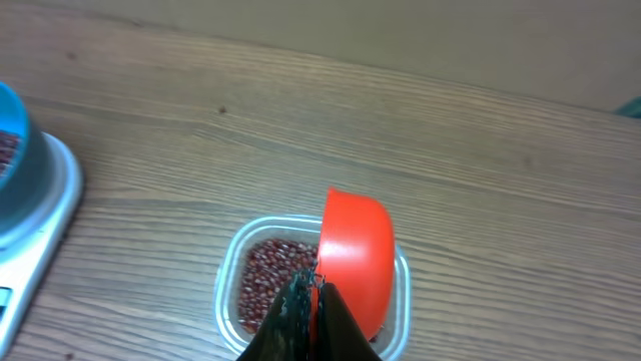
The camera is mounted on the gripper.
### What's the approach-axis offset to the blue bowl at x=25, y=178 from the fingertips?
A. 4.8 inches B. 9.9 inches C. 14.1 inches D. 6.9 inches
D

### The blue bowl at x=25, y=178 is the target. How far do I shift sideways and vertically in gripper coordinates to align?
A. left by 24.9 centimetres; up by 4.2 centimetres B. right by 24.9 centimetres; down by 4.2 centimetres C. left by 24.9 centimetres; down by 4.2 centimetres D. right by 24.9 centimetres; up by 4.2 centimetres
C

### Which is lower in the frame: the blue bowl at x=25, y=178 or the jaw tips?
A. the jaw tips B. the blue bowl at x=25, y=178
A

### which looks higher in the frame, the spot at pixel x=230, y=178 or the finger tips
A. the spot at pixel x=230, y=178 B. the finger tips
A

